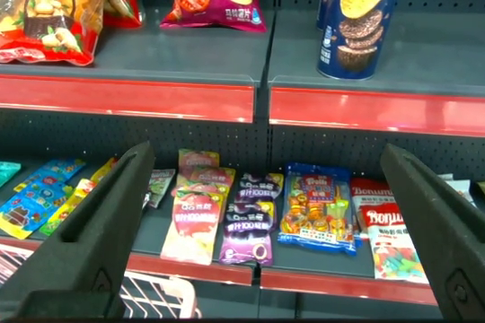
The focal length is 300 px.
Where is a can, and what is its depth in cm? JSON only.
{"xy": [357, 27], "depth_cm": 29.1}
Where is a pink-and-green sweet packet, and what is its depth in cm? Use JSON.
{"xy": [236, 13], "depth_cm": 43.9}
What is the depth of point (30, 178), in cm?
76.9
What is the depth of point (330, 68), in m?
0.33
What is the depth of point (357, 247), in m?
0.62
